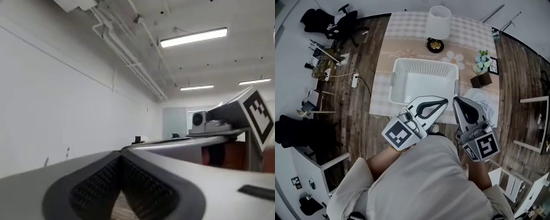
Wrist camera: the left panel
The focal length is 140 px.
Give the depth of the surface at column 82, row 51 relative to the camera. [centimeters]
Around 203.8 cm.
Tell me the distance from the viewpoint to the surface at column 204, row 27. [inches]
Around 101.9 in.
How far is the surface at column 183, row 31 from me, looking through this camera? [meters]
Around 2.794 m.
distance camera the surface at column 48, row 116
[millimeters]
Around 1601 mm.
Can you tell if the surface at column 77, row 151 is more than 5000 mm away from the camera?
No.
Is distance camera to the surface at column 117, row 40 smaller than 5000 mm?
Yes.
